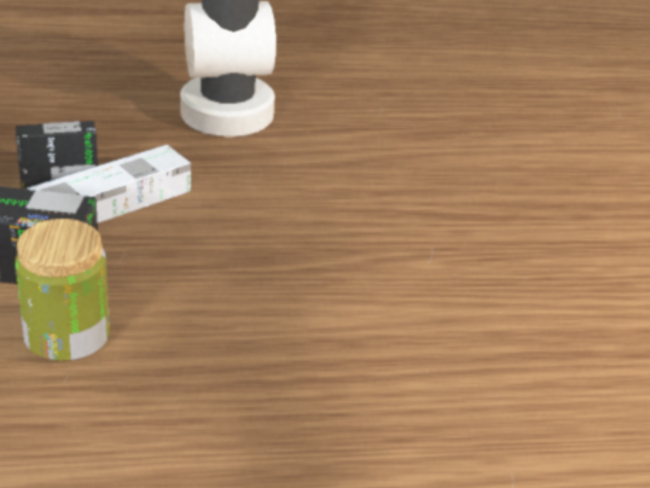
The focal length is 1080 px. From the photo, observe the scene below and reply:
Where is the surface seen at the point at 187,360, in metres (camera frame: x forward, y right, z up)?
(0.987, -0.127, -0.107)

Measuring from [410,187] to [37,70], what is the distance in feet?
1.800

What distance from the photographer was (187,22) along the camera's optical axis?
1.318 m

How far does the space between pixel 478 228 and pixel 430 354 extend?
0.235 meters

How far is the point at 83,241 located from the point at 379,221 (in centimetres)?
37.9

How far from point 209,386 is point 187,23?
540 mm

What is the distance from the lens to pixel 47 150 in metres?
1.183

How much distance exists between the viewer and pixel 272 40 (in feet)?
4.236

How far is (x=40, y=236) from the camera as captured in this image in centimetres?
94.1

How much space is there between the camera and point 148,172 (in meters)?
1.180

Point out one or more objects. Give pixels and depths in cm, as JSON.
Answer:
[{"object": "box", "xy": [54, 151], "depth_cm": 118.6}, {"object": "jar", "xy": [63, 289], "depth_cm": 92.2}]

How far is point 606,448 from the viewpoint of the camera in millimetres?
933

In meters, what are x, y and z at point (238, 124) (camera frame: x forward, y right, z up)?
(1.325, -0.107, 0.147)

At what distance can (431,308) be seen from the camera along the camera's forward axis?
1.079 m

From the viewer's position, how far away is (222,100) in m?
1.331
